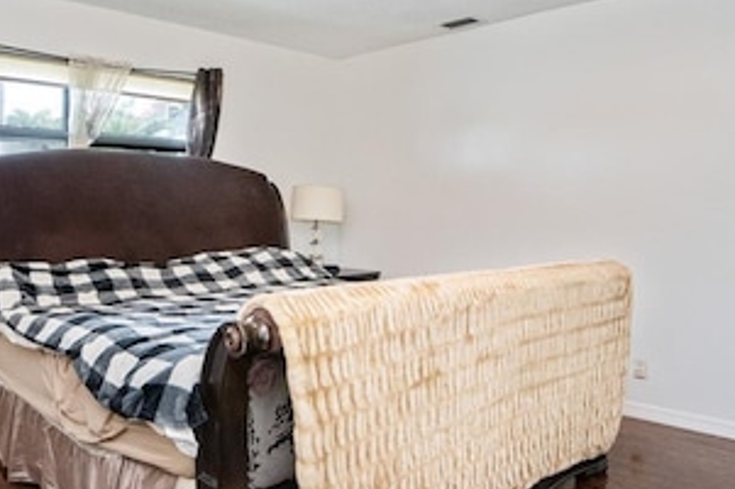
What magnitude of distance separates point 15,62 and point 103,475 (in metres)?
2.52

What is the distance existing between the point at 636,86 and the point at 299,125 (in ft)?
7.94

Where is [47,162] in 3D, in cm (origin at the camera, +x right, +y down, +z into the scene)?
(-173, -44, 337)

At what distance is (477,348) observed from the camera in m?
2.17

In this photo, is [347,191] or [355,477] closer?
[355,477]

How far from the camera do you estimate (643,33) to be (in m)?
3.78

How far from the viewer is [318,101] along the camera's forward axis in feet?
17.2

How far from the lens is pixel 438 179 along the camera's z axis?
475cm

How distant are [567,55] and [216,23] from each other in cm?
226

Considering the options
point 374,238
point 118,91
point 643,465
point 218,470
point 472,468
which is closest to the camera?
point 218,470

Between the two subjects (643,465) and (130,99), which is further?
(130,99)

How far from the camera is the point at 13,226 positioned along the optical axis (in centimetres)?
314

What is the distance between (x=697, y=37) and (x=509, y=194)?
1374 millimetres

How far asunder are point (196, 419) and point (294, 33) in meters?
3.39

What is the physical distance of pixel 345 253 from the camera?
543cm

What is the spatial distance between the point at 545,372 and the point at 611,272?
630mm

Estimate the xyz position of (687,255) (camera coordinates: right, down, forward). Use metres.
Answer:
(1.70, 0.04, 3.71)

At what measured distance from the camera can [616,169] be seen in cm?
392

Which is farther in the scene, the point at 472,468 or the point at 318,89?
the point at 318,89

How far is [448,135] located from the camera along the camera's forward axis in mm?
4681

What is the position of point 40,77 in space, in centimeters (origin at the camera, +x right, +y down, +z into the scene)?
(-193, -99, 364)

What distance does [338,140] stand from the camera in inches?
213

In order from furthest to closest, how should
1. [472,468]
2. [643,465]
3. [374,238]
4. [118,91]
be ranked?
[374,238] > [118,91] > [643,465] > [472,468]
